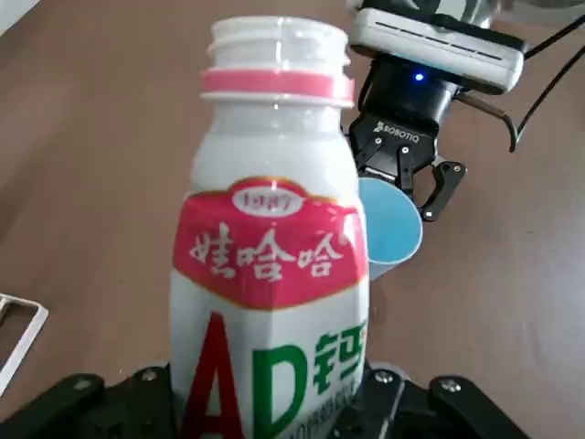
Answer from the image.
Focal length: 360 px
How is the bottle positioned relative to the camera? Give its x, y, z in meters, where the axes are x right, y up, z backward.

(-0.005, -0.011, -0.074)

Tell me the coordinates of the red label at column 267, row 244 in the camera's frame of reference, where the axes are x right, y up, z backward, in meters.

(-0.005, -0.004, -0.073)

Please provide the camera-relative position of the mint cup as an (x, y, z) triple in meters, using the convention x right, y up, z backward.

(0.080, 0.006, -0.287)

